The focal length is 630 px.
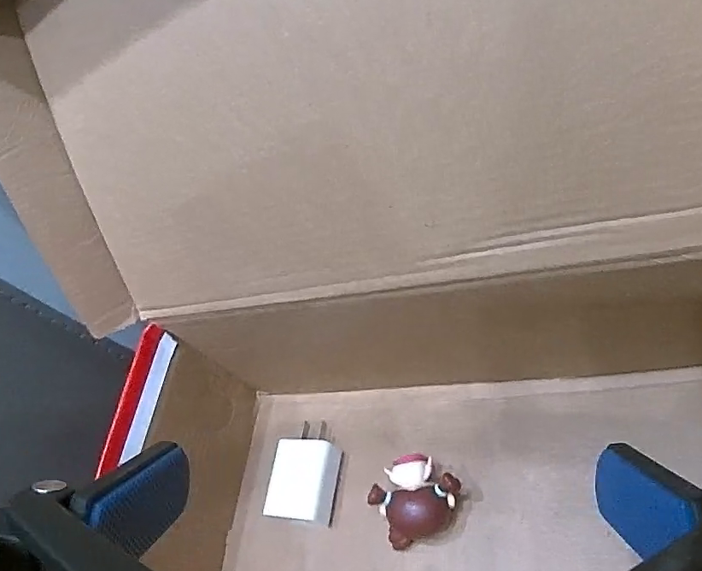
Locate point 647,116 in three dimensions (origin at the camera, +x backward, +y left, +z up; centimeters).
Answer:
(-18.7, -9.6, 5.5)

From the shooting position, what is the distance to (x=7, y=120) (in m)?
0.30

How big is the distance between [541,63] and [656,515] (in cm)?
15.0

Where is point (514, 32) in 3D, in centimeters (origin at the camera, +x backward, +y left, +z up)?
(-19.4, -5.3, 8.3)

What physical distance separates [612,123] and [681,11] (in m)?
0.04

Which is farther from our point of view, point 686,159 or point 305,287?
point 305,287

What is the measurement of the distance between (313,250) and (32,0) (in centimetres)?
20.3

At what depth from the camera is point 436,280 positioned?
0.26 meters

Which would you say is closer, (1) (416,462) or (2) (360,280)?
(2) (360,280)

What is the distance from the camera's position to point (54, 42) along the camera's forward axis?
289 mm

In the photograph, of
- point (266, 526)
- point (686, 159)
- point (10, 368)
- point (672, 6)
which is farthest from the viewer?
point (266, 526)

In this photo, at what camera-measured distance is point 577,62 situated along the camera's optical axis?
18.9 cm

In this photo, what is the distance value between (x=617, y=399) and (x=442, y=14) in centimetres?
20.6

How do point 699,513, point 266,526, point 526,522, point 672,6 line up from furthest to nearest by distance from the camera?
point 266,526 > point 526,522 > point 672,6 > point 699,513

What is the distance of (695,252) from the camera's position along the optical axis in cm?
20.1

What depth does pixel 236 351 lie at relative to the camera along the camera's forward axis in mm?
368

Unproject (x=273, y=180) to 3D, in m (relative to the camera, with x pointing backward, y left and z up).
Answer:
(-0.268, 0.033, 0.044)

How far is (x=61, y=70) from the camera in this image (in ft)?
0.97

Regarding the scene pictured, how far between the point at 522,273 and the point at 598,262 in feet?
0.10

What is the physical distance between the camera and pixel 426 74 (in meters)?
0.21

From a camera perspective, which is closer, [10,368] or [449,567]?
[449,567]

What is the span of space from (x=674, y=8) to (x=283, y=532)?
13.29 inches

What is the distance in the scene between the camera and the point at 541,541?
0.28 m
